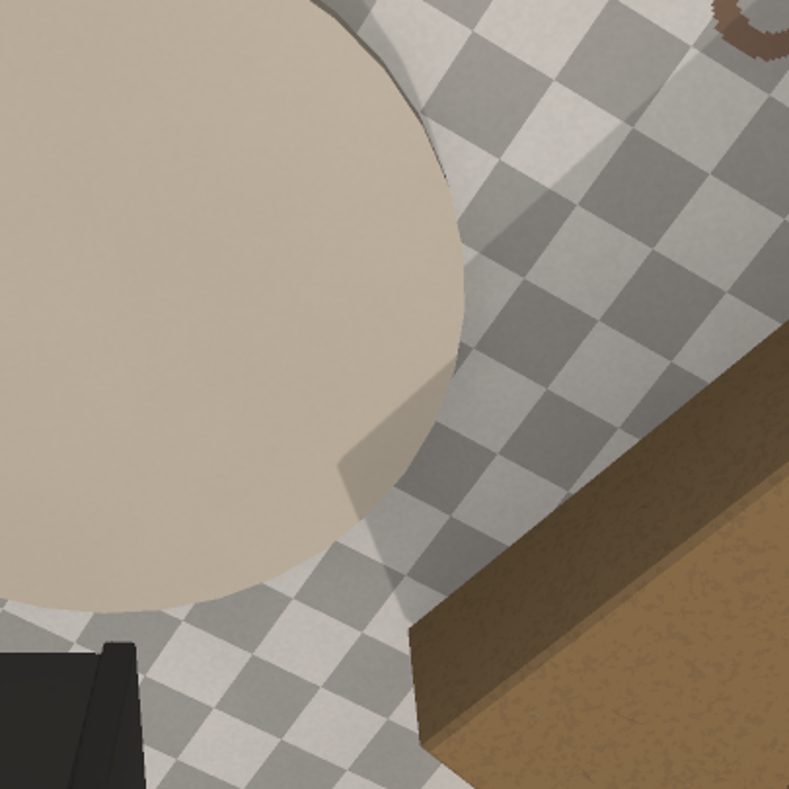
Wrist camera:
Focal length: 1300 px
<question>How far should I advance the hand so its fingertips are level with the coaster at <84, 262>?
A) 0.060 meters
B) 0.037 meters</question>
<answer>A) 0.060 meters</answer>
<question>How far should I advance the hand so its fingertips are level with the point at <316, 778>?
A) 0.063 meters
B) 0.127 meters</question>
<answer>A) 0.063 meters</answer>
<question>How far should you strafe to line up with the coaster at <84, 262>?
A) 0.037 meters to the left
B) 0.037 meters to the right</question>
<answer>A) 0.037 meters to the left</answer>
<question>lateral delta fingertips to the point at <316, 778></question>
<answer>0.011 meters to the left</answer>
<question>As viewed from the wrist camera, by how much is the coaster at <84, 262> above or below the gripper's line?</question>
<answer>0.009 meters up</answer>
<question>In the gripper's frame of reference, is the point at <316, 778> up or down from the jaws' axis, and how much?
A) 0.070 meters down
B) 0.070 meters up</question>
<answer>A) 0.070 meters down</answer>
